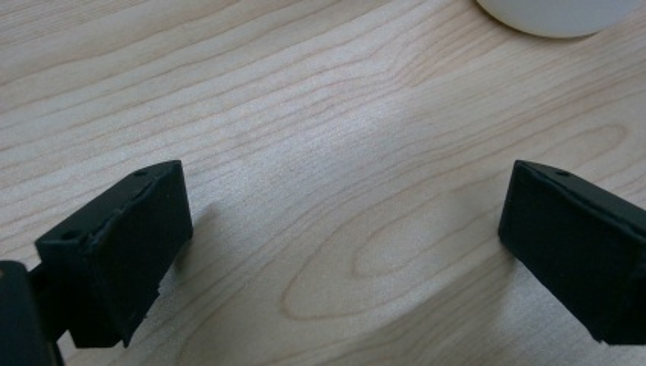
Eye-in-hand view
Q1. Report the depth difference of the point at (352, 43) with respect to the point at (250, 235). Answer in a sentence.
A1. The difference in camera distance, the point at (352, 43) minus the point at (250, 235), is 27 millimetres.

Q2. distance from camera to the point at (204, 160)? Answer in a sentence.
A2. Measured from the camera, the point at (204, 160) is 105 millimetres away.

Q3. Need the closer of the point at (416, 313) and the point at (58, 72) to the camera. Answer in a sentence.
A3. Between the point at (416, 313) and the point at (58, 72), the one that comes first in depth is the point at (416, 313).

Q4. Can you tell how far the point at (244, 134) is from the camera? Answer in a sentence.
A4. The distance from the camera to the point at (244, 134) is 108 millimetres.

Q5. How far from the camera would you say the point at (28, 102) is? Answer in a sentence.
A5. The camera sees the point at (28, 102) at a depth of 111 millimetres.

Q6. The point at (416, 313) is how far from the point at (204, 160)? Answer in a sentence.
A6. The point at (204, 160) and the point at (416, 313) sit about 77 millimetres from each other.

